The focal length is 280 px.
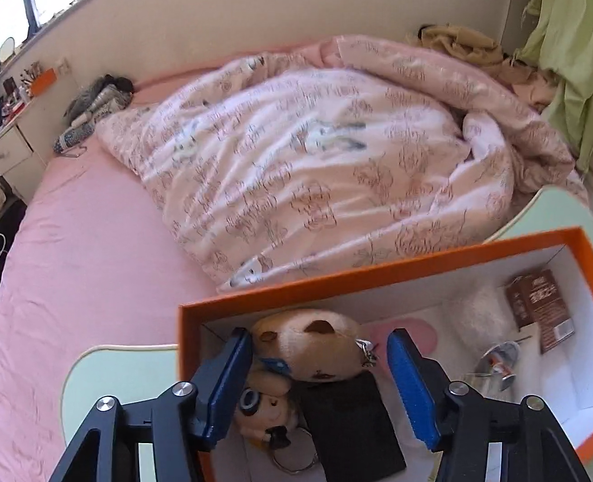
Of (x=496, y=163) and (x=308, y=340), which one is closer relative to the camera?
(x=308, y=340)

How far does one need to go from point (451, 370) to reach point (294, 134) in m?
0.257

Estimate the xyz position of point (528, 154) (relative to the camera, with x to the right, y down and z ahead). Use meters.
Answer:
(0.327, -0.135, 0.281)

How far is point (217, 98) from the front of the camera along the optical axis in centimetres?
45.4

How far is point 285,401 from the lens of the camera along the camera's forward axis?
11.8 cm

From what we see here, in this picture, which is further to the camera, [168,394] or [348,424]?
[348,424]

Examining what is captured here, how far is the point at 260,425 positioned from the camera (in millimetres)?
109

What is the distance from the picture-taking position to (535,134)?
9.81 inches

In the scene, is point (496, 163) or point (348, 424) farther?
point (496, 163)

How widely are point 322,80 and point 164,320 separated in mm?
440

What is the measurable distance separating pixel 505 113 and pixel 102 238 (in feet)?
2.585

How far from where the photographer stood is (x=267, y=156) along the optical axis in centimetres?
28.5

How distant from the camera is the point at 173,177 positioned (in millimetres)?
353

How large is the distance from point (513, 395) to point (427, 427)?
4.80 inches

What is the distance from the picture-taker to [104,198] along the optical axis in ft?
1.999

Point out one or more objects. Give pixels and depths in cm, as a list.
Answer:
- plush (314, 346): 10.1 cm
- box (413, 269): 11.7 cm

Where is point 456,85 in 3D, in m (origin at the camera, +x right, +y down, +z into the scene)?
(0.199, -0.206, 0.273)

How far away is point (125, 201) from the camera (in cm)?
58.6
